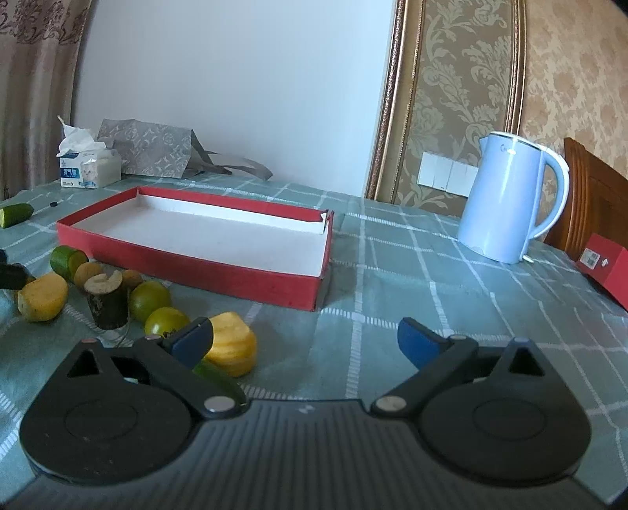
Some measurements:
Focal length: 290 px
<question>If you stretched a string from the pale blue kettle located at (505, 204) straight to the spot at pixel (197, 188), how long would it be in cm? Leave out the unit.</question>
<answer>59.5</answer>
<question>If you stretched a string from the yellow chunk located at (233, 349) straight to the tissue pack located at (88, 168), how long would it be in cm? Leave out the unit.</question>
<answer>55.8</answer>
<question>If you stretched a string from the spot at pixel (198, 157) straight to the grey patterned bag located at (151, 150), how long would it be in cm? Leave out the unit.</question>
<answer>11.5</answer>
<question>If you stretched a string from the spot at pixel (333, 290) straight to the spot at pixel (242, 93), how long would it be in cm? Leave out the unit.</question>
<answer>75.7</answer>
